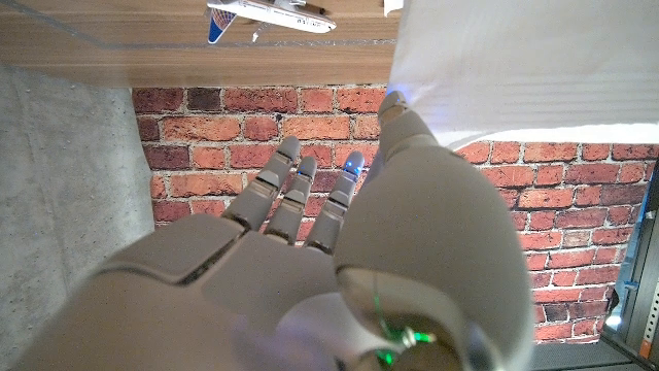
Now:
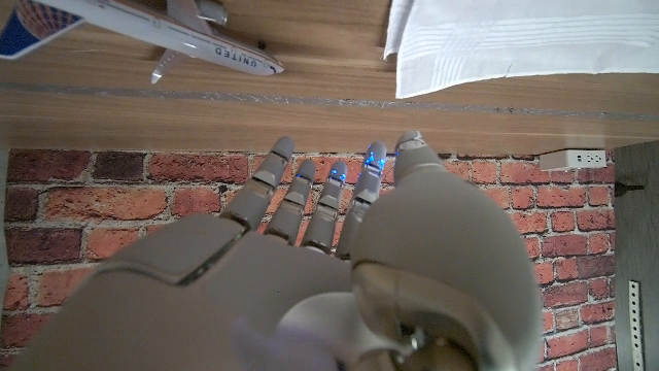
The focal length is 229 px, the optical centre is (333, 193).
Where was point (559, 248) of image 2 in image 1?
[585, 176]
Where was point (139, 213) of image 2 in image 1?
[222, 136]
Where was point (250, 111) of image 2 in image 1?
[305, 53]
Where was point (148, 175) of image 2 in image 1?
[225, 107]
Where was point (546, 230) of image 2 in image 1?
[574, 158]
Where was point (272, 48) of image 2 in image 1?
[328, 11]
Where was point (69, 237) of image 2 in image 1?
[181, 152]
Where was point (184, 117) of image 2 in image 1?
[257, 59]
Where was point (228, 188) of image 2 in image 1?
[282, 116]
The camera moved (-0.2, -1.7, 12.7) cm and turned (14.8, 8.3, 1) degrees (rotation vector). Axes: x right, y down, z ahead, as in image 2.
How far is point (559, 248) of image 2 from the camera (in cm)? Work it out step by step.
Match in image 1: (585, 176)
Lens distortion: small
Without the rotation = (585, 176) rotated by (-14.8, -8.3, -1) degrees = (524, 230)
Disparity in x = 524 − 559 = -35 px
Pixels from centre = 524 − 333 = 191 px
Depth = (focal length × move right − pixels from centre × move ahead) ÷ disparity = (229 × (-0.2) − 191 × 12.7) ÷ (-35) = (-45.8 − 2425.7) ÷ (-35) = -2471.5 ÷ (-35) = 70.6 cm
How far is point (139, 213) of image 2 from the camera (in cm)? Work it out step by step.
Match in image 1: (222, 136)
Lens distortion: small
Without the rotation = (222, 136) rotated by (-14.8, -8.3, -1) degrees = (181, 196)
Disparity in x = 181 − 139 = 42 px
Pixels from centre = 181 − 333 = -152 px
Depth = (focal length × move right − pixels from centre × move ahead) ÷ disparity = (229 × (-0.2) − (-152) × 12.7) ÷ 42 = (-45.8 − (-1930.4)) ÷ 42 = 1884.6 ÷ 42 = 44.9 cm
